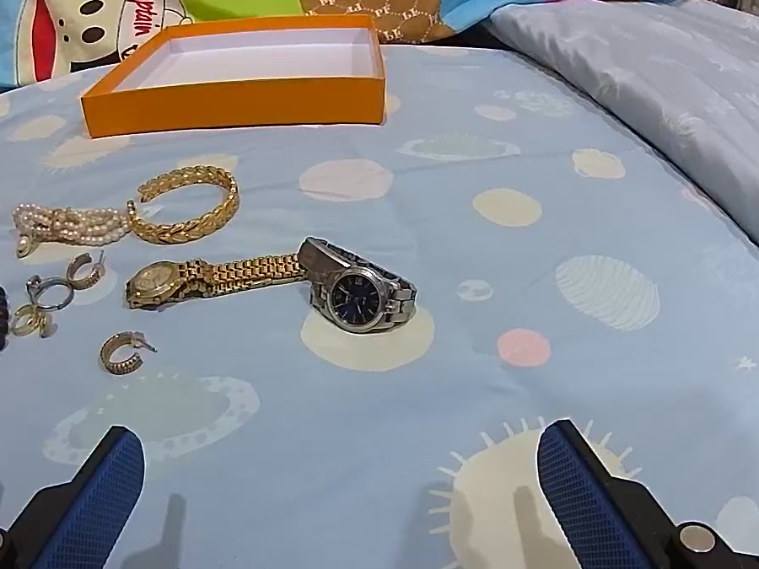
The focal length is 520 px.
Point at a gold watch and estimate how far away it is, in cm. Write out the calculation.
Pixel: (168, 281)
Edges: (125, 291), (297, 258)
Apparent span = √((297 - 125)² + (291 - 258)²) = 175 px
Real span ≈ 7.2 cm
Distance from the camera = focal length · real span / apparent span = 520 · 7.2 / 175 = 21.4 cm
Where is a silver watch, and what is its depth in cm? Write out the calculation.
Pixel: (355, 292)
Edges: (335, 323), (366, 261)
Apparent span = √((366 - 335)² + (323 - 261)²) = 69 px
Real span ≈ 2.6 cm
Distance from the camera = focal length · real span / apparent span = 520 · 2.6 / 69 = 19.6 cm
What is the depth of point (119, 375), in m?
0.17
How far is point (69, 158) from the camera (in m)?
0.30
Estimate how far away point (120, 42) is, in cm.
48.2
